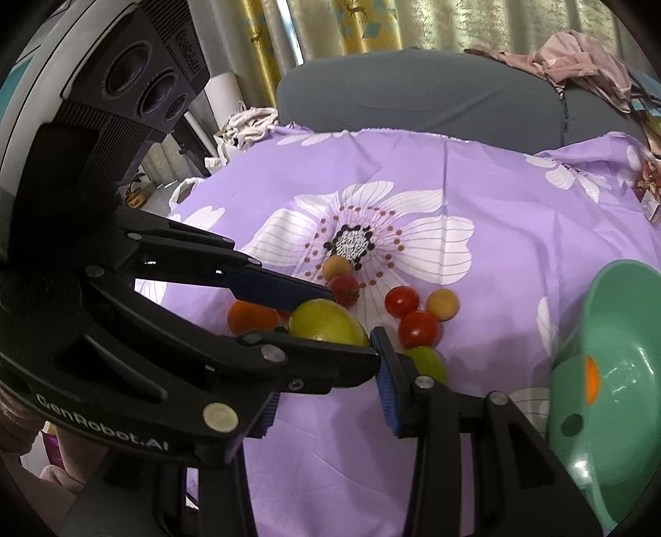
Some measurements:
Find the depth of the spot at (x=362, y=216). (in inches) The camera is 10.2 in from the spot at (x=362, y=216).
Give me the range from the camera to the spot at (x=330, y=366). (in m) Somewhere near 0.078 m.
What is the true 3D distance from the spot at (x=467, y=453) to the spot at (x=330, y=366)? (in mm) I get 118 mm.
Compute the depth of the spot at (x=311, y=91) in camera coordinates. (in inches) Approximately 22.2 in.
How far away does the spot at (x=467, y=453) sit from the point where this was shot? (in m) About 0.107 m from the camera.
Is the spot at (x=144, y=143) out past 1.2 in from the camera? Yes.
